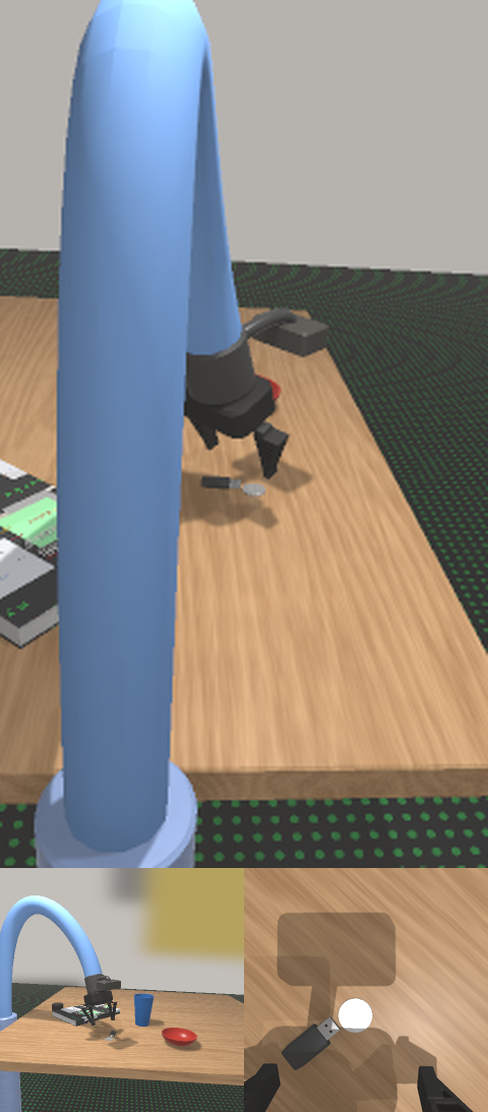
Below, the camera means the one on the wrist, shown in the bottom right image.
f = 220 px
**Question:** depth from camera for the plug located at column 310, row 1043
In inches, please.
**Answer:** 6.2 in.

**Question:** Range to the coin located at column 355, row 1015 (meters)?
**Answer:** 0.161 m.

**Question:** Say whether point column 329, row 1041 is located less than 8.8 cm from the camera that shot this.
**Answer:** No.

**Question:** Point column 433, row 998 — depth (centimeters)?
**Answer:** 16.1 cm.

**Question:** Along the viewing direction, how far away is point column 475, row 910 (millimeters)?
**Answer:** 162 mm.

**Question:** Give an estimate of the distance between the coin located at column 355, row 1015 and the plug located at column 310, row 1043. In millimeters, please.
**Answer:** 37 mm.

